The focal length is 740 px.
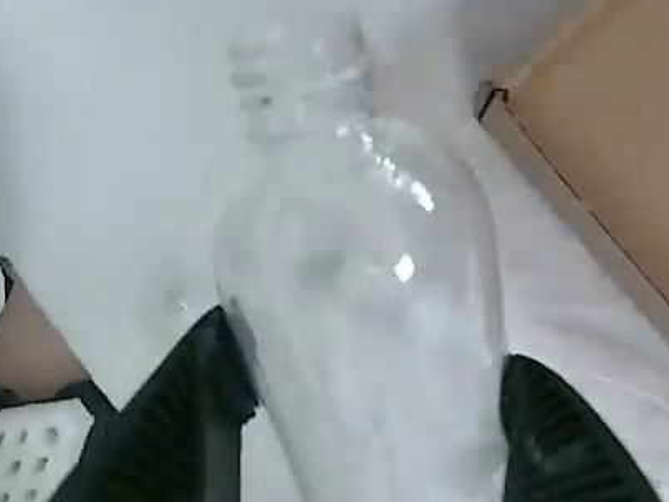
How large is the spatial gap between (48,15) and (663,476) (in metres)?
0.260

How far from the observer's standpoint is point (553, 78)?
0.245 meters

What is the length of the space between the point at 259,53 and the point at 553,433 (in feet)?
0.602

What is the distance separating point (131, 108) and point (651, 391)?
0.201m

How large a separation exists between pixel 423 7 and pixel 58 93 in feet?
0.412

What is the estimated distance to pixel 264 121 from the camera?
254 mm

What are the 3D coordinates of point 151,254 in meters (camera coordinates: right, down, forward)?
(-0.061, 0.001, 0.256)

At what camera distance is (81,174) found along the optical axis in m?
0.259

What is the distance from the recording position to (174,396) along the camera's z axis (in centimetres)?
11.4

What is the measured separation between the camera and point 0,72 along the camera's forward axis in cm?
26.4

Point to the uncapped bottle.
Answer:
(365, 317)

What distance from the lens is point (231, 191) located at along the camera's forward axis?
0.831ft

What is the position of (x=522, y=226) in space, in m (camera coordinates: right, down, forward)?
(0.062, -0.008, 0.245)

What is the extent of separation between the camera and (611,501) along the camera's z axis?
0.092 metres

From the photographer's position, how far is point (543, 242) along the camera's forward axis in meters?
0.244
